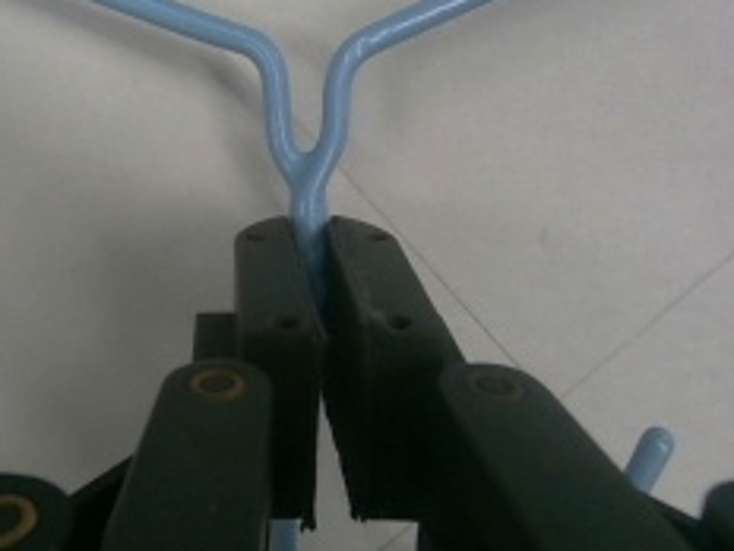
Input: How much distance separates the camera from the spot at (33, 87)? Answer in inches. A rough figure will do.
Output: 4 inches
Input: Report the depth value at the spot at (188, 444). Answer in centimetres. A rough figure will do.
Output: 6 centimetres
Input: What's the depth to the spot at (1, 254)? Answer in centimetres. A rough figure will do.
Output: 11 centimetres
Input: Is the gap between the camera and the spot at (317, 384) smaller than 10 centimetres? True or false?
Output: true
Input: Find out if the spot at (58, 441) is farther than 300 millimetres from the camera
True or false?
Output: false
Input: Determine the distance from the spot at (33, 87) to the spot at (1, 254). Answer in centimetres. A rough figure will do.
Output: 3 centimetres
